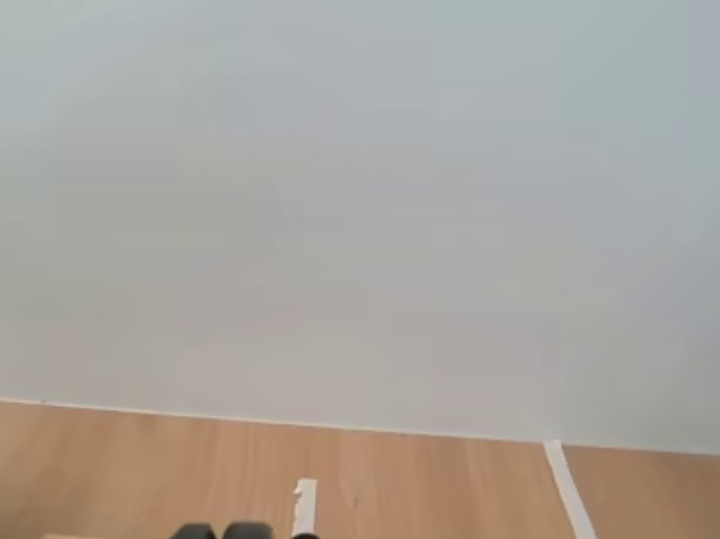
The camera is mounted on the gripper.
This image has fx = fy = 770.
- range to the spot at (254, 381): 0.51 m
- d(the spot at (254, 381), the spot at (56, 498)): 0.15 m
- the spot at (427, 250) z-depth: 0.47 m
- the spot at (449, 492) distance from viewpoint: 0.47 m
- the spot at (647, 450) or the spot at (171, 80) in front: The spot at (171, 80)
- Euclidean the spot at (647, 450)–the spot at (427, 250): 0.21 m
